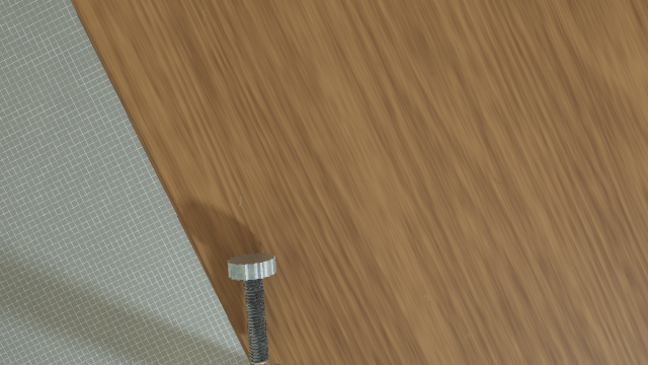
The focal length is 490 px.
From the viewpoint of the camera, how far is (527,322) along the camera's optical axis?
0.508ft

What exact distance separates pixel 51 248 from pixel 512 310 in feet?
3.583

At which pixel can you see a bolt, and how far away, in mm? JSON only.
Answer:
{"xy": [252, 278], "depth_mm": 141}

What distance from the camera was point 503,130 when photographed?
150 mm

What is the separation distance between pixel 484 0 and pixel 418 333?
10.4 cm

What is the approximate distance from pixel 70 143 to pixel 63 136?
0.067 ft

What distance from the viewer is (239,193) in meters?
0.154

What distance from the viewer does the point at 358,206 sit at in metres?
0.153

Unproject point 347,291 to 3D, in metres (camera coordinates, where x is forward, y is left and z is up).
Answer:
(0.155, -0.008, -0.034)

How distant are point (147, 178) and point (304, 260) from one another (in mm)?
938

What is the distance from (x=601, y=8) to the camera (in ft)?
0.481

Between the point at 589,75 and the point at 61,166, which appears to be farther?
the point at 61,166

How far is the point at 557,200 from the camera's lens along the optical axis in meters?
0.151

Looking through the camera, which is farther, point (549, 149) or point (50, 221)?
point (50, 221)

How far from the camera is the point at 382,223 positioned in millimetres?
153

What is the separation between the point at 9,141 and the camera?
1.020 m

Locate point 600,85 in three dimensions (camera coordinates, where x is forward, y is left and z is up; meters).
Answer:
(0.148, -0.084, 0.029)
